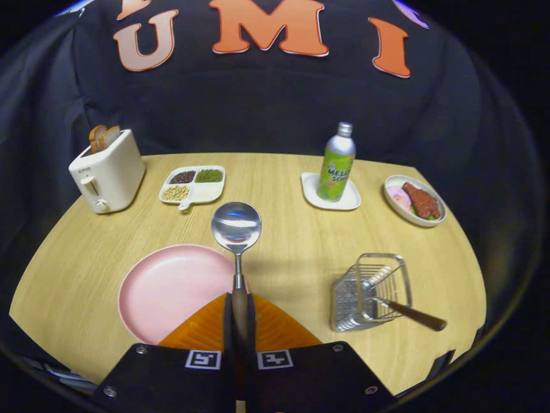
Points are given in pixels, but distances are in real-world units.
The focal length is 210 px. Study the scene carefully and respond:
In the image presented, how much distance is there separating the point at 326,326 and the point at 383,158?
70.4 centimetres

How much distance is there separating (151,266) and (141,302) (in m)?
0.074

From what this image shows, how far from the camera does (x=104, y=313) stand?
0.210m

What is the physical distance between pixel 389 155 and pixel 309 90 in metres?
0.407

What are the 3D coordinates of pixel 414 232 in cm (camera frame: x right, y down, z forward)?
(32.3, 6.3, 39.7)

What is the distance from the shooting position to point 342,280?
270mm

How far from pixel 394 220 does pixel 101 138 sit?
70.7cm

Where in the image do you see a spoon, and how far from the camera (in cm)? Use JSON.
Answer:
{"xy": [237, 228], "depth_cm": 16.3}

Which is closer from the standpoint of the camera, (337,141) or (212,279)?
(212,279)

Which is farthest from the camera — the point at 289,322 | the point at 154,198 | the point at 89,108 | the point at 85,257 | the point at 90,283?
the point at 89,108

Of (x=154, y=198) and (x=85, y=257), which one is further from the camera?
(x=154, y=198)

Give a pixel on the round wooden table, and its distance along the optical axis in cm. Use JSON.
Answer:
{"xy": [286, 241], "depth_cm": 38.1}

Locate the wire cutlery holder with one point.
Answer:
(372, 289)

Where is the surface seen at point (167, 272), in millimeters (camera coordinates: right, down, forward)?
(-173, 125, 292)

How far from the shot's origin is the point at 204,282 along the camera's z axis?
289mm

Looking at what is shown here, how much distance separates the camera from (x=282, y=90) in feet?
1.813

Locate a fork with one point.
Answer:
(430, 320)

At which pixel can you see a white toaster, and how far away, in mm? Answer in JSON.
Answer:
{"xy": [107, 171], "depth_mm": 333}

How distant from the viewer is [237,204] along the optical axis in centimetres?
17.6

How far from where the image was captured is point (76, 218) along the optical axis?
0.368m

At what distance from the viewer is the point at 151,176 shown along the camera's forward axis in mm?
541

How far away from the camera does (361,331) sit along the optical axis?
0.235m

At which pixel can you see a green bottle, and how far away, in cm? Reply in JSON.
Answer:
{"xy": [337, 163], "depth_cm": 39.2}
